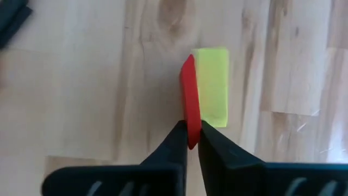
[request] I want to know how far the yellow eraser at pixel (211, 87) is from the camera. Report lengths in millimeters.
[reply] ~107 millimeters.
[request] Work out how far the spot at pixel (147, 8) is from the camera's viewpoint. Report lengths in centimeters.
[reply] ~10.7 centimeters.
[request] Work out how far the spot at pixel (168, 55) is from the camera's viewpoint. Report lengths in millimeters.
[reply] ~108 millimeters.
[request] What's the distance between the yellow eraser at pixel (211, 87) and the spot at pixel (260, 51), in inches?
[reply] ~1.6 inches.
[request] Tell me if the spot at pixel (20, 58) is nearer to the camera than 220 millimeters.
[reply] Yes.
